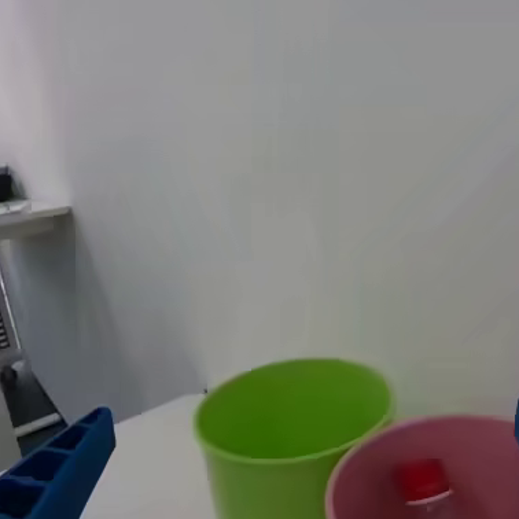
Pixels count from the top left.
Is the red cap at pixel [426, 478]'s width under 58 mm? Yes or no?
yes
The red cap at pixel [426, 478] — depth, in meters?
Maybe 0.372 m.
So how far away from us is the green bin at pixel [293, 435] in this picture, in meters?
Its depth is about 0.509 m.
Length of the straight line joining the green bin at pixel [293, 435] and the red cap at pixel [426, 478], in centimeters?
16.8 cm
